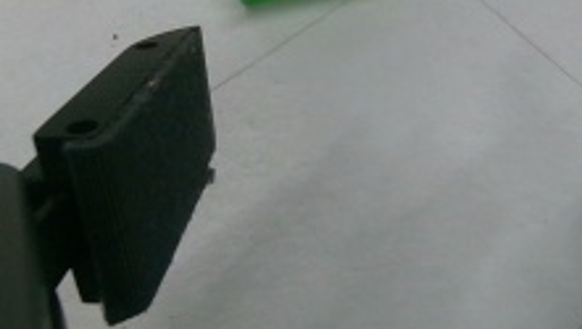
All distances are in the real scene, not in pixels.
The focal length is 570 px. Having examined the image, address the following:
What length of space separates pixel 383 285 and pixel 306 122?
4.2 centimetres

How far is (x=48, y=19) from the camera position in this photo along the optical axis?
6.29 inches

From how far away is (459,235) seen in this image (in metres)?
0.118

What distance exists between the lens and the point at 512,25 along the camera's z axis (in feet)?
0.443

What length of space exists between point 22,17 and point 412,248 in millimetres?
120

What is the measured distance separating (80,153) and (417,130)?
0.077 meters

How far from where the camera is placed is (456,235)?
0.388ft

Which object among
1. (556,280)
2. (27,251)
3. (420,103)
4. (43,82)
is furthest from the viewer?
(43,82)

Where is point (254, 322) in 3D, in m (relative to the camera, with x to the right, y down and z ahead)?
(-0.007, 0.032, 0.119)

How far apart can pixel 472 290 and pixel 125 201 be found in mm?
70

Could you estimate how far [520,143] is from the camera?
123mm

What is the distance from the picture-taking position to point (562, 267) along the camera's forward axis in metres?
0.112

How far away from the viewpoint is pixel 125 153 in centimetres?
7.9

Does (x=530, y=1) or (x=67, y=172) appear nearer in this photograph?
(x=67, y=172)

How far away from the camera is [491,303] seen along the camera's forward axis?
4.40 inches

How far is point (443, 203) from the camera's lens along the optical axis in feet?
0.397

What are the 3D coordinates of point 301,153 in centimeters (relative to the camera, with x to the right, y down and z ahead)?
(0.3, -0.3, 13.2)

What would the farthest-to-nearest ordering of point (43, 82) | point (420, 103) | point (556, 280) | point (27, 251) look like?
point (43, 82) > point (420, 103) > point (556, 280) > point (27, 251)

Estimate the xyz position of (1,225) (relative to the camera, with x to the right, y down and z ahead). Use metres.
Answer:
(-0.032, 0.007, 0.070)

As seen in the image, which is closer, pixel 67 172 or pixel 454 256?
pixel 67 172

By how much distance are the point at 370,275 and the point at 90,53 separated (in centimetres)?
9.1

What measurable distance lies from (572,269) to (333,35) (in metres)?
0.078

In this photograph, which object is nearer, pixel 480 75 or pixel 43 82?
pixel 480 75
